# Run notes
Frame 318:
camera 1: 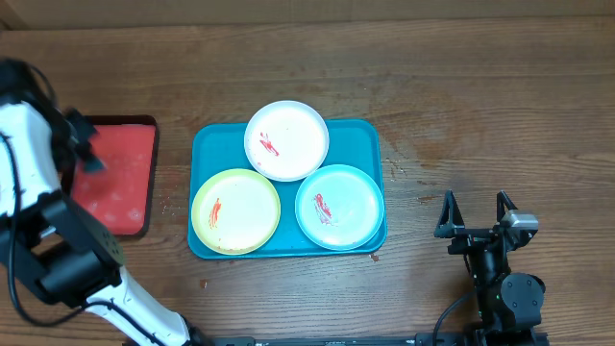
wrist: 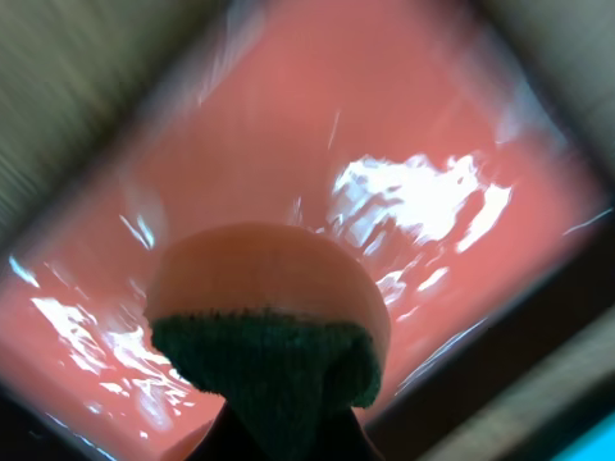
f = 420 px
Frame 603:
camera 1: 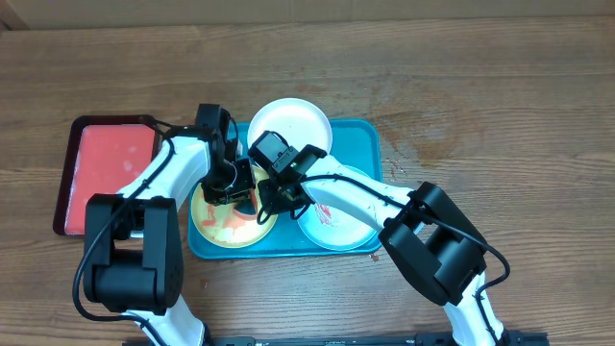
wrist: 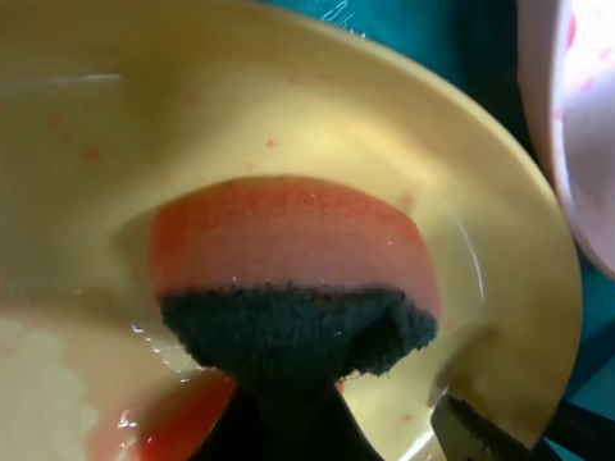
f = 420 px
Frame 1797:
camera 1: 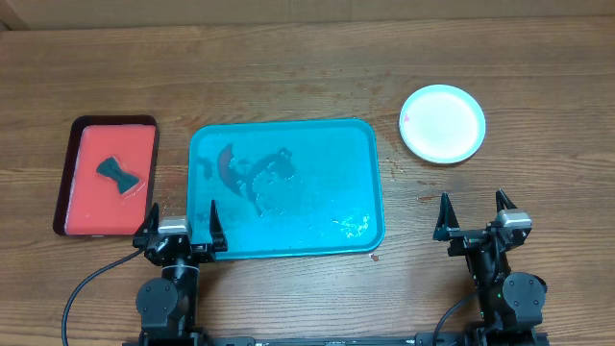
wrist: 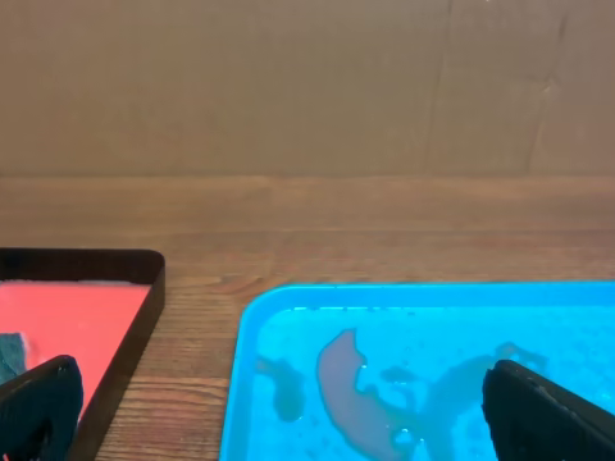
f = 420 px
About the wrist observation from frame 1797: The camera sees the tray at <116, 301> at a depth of 35.6cm.
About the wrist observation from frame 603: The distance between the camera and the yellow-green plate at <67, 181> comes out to 7.2cm.
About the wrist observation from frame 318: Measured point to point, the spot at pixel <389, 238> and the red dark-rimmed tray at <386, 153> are 3.9cm apart.
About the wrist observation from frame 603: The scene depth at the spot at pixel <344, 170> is 8.3cm.
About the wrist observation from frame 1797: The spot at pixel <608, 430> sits 6.5cm from the camera.
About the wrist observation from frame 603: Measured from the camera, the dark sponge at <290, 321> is 7.7cm away.
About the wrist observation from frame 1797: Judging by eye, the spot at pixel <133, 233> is 47.4cm from the camera.
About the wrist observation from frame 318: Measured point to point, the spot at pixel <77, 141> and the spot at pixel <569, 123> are 22.0cm apart.
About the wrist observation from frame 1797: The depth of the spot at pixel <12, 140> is 62.0cm.
